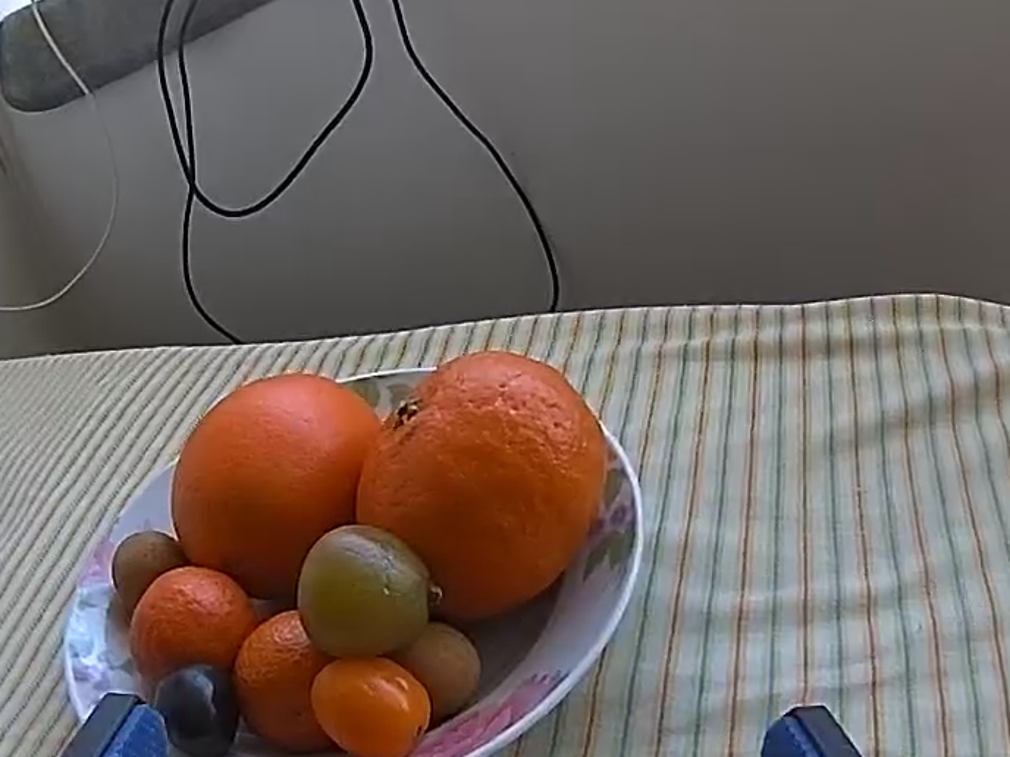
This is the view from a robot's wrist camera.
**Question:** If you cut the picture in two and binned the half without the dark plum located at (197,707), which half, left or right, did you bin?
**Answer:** Right.

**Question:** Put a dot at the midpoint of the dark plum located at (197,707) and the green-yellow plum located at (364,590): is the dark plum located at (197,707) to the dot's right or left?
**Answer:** Left.

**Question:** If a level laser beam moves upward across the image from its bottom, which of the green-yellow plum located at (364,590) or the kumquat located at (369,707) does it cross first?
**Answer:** The kumquat.

